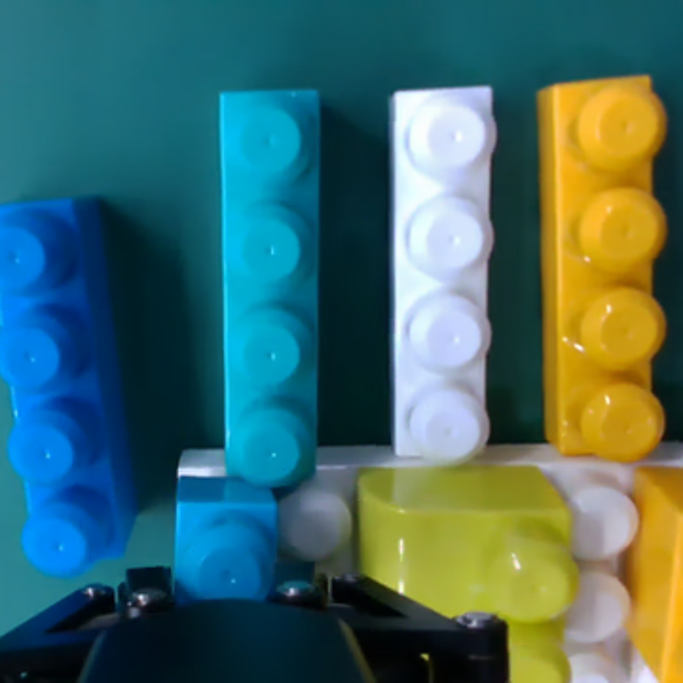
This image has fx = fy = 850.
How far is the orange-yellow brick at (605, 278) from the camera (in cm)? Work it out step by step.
Actual size ≈ 12.3 cm
Endpoints: (600, 81), (610, 458)
Apparent size = sqrt((610 - 600)^2 + (458 - 81)^2) = 377 px
Depth = focal length * actual size / apparent size = 850 * 12.3 / 377 = 27.7 cm
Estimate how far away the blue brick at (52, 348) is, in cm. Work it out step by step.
Actual size ≈ 12.0 cm
Endpoints: (34, 204), (80, 571)
Apparent size = sqrt((80 - 34)^2 + (571 - 204)^2) = 370 px
Depth = focal length * actual size / apparent size = 850 * 12.0 / 370 = 27.6 cm
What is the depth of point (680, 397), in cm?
32.1
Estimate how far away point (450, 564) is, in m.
0.27
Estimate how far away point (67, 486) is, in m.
0.29
